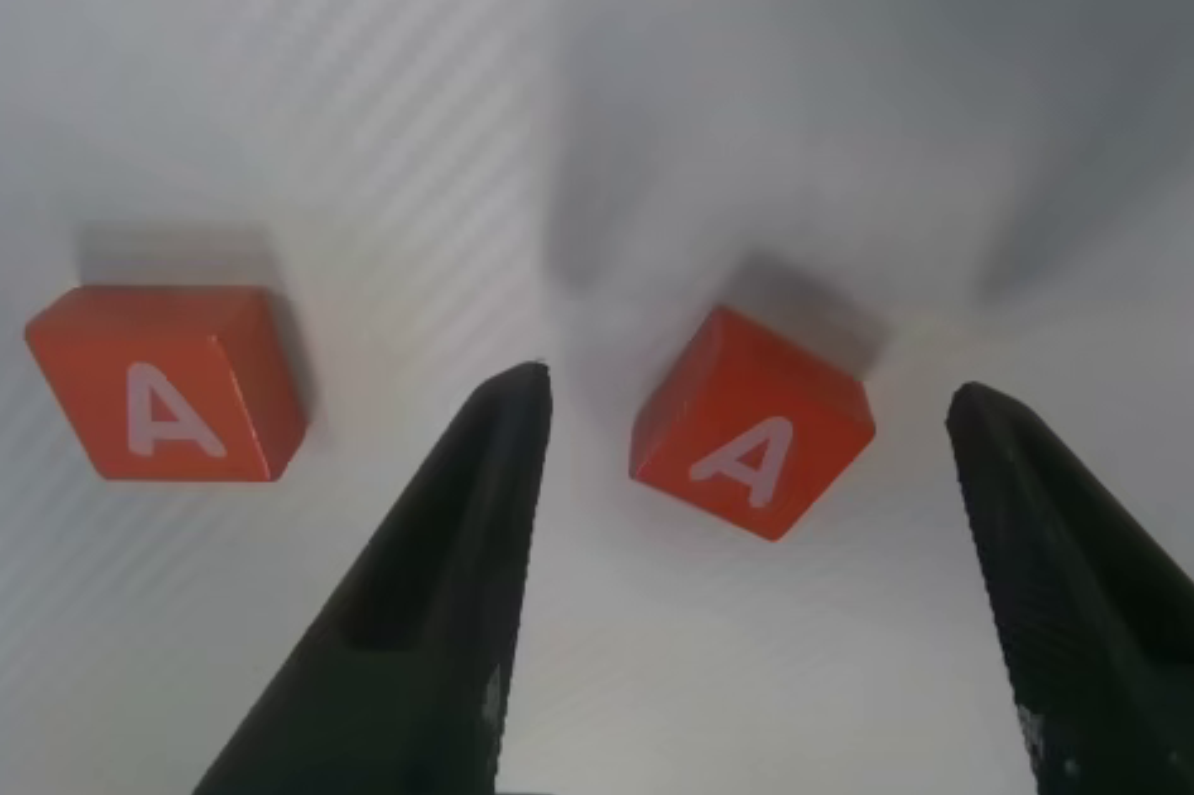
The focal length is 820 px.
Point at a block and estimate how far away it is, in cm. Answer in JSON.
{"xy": [162, 364], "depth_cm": 12.0}
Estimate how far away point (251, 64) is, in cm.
10.9
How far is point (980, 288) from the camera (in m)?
0.129
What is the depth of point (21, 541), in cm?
16.1
